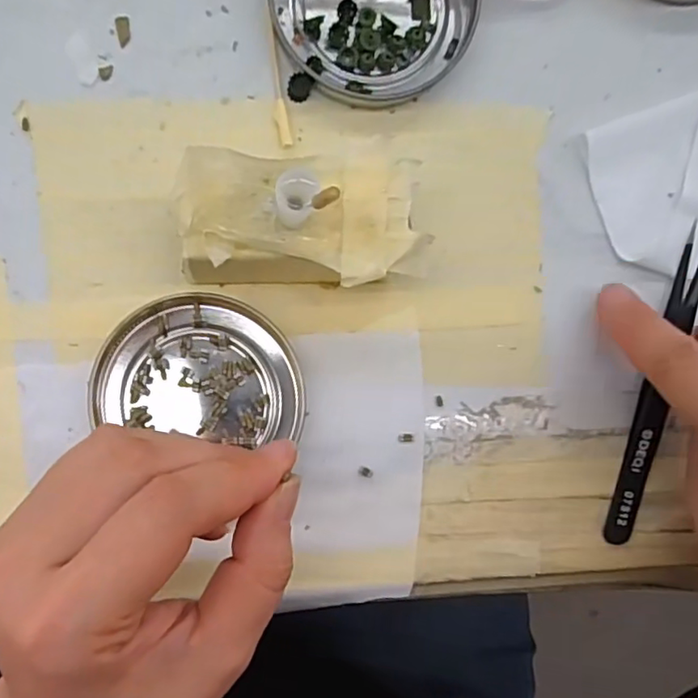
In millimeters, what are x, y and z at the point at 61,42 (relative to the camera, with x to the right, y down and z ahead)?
(-111, -114, 243)

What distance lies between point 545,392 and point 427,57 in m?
0.140

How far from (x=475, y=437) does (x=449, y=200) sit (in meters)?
0.095

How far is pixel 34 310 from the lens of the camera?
224 millimetres

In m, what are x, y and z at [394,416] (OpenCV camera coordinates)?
(0.017, 0.029, 0.239)

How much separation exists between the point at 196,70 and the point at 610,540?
0.248 m

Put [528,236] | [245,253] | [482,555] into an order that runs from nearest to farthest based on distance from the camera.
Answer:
[245,253] < [482,555] < [528,236]

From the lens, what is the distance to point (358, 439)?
0.236 m

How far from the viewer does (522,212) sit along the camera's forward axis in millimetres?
262

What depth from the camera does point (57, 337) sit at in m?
0.224

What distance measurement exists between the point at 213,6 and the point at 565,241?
16.6 cm

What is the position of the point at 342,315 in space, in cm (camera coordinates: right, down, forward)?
(-0.4, -1.0, 24.3)

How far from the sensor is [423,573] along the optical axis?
230mm

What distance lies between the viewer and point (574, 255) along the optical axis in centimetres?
26.2

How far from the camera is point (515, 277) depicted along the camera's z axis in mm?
258

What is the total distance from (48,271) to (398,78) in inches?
6.15

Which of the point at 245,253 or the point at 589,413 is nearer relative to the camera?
the point at 245,253

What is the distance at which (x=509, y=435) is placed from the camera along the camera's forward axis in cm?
24.6

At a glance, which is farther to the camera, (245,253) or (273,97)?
(273,97)

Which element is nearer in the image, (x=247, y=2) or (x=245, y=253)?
(x=245, y=253)

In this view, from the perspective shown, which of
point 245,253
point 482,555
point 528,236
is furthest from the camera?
point 528,236

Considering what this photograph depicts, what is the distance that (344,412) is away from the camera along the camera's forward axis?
0.237m

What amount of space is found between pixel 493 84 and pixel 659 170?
7.5cm
